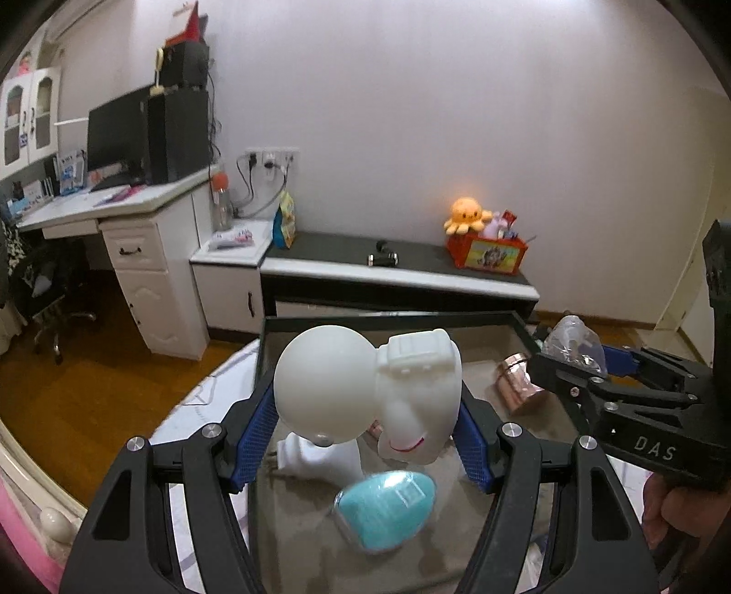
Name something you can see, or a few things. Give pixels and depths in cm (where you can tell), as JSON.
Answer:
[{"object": "white pig toy", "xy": [370, 392], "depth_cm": 8.7}, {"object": "open box", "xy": [262, 347], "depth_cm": 23.3}, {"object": "teal egg-shaped case", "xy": [384, 500], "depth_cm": 14.6}, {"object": "shiny copper can", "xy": [518, 389], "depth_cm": 23.2}, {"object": "clear glass bottle", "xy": [573, 341]}]

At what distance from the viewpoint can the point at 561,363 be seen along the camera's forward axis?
0.383ft

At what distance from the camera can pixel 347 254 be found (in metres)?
1.139

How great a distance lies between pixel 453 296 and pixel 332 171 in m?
0.733

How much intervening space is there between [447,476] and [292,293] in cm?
94.5

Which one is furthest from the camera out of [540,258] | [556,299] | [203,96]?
[556,299]

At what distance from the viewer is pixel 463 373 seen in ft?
0.949

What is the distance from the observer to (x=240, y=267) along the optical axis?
3.195 ft

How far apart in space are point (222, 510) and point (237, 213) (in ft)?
4.497

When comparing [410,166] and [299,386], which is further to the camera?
[410,166]

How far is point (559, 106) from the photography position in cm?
85.3

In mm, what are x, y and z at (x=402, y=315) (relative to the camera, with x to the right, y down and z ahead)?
(43, 15, 276)

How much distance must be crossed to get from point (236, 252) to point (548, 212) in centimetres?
152.6

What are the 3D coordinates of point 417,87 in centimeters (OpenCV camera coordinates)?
(24.4, -88.4, 90.5)

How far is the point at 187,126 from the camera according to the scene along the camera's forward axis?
0.778m

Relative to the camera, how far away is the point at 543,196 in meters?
1.152

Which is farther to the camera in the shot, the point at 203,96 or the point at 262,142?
the point at 262,142

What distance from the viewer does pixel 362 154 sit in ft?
3.581
